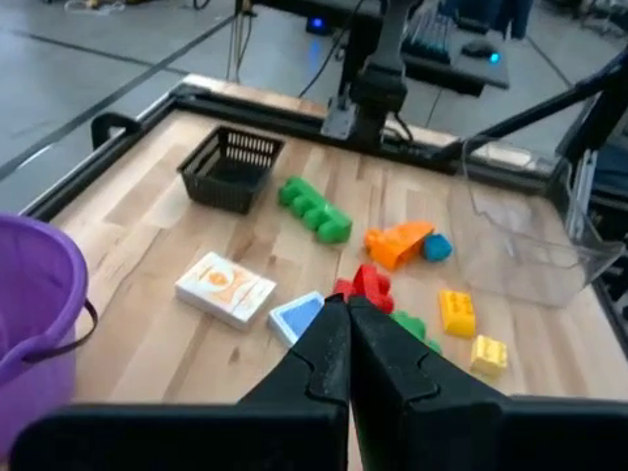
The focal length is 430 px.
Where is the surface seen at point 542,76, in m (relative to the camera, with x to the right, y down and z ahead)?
(2.056, -1.433, 3.840)

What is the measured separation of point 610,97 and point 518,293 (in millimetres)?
366

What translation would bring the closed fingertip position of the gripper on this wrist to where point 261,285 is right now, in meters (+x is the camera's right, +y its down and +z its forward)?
(-0.068, 0.036, 0.362)

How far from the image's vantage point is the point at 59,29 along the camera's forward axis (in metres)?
3.39

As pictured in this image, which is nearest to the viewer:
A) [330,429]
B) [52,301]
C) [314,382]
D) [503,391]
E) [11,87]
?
[330,429]

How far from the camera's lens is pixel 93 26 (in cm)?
357.4

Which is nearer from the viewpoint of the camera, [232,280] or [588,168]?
[232,280]

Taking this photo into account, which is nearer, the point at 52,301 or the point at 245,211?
the point at 52,301

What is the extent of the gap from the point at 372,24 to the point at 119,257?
84.8cm

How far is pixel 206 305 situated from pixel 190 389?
91 mm

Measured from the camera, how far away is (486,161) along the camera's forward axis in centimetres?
75.5

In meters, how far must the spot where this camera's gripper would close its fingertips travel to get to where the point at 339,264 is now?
0.44

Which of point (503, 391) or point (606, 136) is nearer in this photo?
point (503, 391)

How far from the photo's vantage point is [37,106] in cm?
244.7

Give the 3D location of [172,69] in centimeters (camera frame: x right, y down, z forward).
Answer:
(-106.2, -123.4, 314.4)

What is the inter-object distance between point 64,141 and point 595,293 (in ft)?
7.98

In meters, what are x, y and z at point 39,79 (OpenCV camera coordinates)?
(-1.781, -1.014, 2.706)

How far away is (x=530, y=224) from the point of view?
2.300ft

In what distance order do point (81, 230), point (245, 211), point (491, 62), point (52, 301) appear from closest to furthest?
point (52, 301)
point (81, 230)
point (245, 211)
point (491, 62)

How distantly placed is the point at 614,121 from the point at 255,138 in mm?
570

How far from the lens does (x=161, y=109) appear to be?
0.76m

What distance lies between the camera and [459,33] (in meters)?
1.38

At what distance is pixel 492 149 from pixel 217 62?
10.262ft

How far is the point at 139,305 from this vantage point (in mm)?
445

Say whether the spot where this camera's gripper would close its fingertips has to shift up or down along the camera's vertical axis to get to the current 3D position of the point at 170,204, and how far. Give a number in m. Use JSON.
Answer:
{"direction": "up", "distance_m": 0.062}

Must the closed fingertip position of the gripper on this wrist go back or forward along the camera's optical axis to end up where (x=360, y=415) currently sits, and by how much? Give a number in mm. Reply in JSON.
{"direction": "back", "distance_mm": 23}

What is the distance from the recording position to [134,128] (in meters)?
0.68
